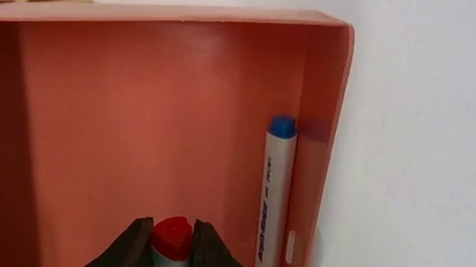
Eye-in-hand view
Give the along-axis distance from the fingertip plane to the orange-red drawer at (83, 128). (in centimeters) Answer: It's 7.1 centimeters.
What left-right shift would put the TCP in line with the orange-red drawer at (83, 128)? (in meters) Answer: Probably 0.043 meters left.
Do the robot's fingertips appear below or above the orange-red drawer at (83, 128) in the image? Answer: In the image, the robot's fingertips are below the orange-red drawer at (83, 128).
